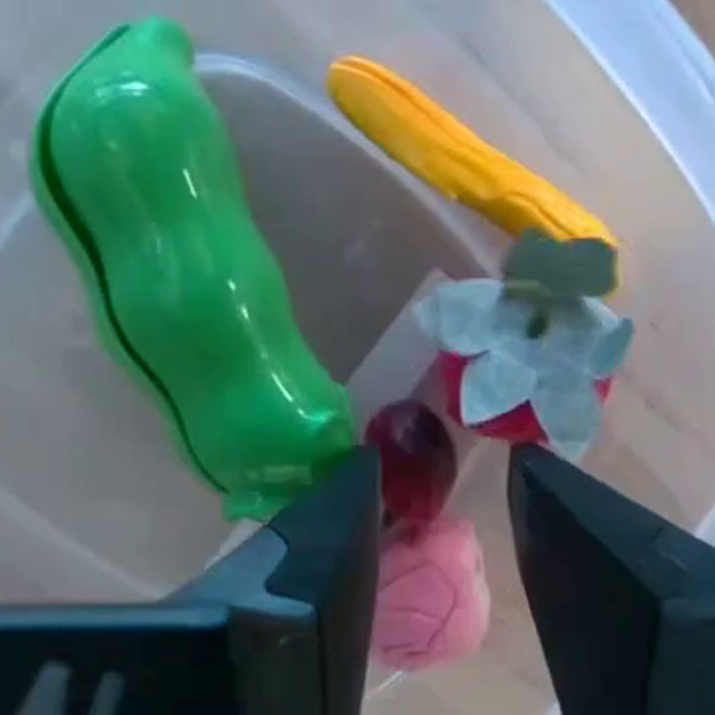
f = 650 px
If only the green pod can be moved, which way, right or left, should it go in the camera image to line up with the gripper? Right.
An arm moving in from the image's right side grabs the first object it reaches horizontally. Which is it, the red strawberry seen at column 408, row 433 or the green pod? The red strawberry.
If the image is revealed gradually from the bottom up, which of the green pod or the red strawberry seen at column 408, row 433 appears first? The red strawberry.
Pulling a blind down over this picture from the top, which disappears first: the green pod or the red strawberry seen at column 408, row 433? The green pod.
